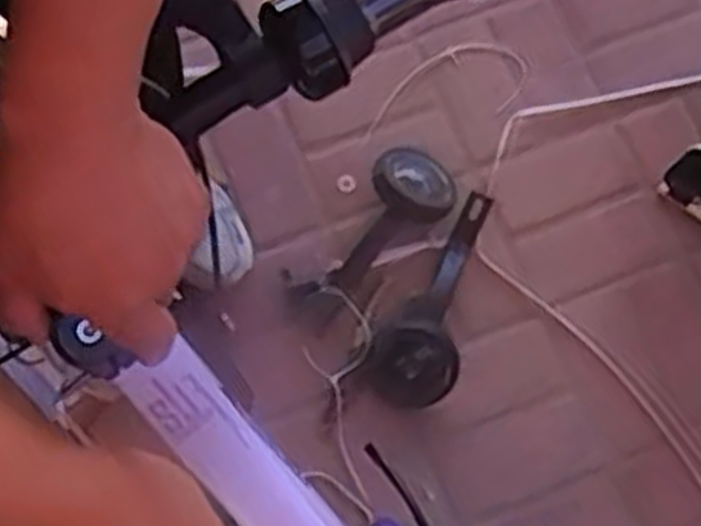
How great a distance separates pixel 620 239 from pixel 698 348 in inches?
6.91

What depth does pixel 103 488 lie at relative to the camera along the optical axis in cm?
47.4

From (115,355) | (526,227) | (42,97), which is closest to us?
(42,97)

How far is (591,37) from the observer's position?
142.7cm

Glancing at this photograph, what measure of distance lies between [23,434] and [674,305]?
1.072 meters

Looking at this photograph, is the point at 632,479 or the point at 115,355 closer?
the point at 115,355

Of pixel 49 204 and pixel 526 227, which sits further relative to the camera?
pixel 526 227

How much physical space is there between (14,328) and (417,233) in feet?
2.822

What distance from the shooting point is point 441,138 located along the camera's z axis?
1362 mm

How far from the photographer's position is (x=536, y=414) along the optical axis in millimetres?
1315

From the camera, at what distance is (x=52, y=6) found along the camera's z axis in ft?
1.329

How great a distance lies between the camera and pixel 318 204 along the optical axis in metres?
1.349

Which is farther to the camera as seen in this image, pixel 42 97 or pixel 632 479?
pixel 632 479

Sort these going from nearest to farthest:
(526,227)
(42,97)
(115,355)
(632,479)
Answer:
(42,97) < (115,355) < (632,479) < (526,227)

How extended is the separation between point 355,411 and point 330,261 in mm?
195

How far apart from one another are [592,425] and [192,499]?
0.855 m

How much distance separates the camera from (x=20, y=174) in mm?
443

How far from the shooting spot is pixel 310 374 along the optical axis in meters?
1.283

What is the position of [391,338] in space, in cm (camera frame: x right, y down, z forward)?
(5.0, 9.0, 126.0)

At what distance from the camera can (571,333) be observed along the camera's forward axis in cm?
130.7

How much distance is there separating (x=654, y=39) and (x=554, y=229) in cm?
29.3

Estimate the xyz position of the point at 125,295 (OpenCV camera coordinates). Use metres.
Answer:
(-0.100, 0.014, 0.466)

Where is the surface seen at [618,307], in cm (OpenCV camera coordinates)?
(35.9, 5.9, 139.6)
